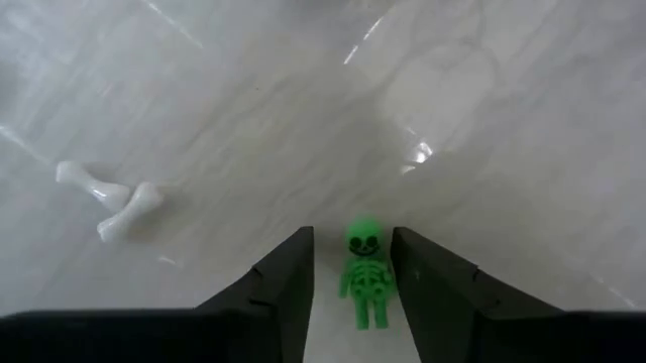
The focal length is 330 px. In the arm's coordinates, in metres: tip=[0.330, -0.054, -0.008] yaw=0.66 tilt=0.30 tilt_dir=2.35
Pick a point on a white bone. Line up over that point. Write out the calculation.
White bone: pixel (111, 193)
Spot straight below the gripper: (356, 241)
Offset right in the picture ≈ -0.083 m
Offset up in the picture ≈ 0.017 m
Picture right, in the arm's axes = (cos(yaw), sin(yaw)) = (cos(0.66), sin(0.66)) = (0.790, 0.613)
Picture up, in the arm's axes = (-sin(yaw), cos(yaw)) = (-0.613, 0.790)
Move = offset right × picture right + offset up × picture up = -0.083 × (0.790, 0.613) + 0.017 × (-0.613, 0.790) = (-0.076, -0.037) m
Goal = tip + move = (0.330, -0.054) + (-0.076, -0.037) = (0.254, -0.091) m
Distance to move = √((-0.076)² + (-0.037)²) = 0.085 m
Lined up before moving (within 0.02 m)? 0.085 ≥ 0.02, so no
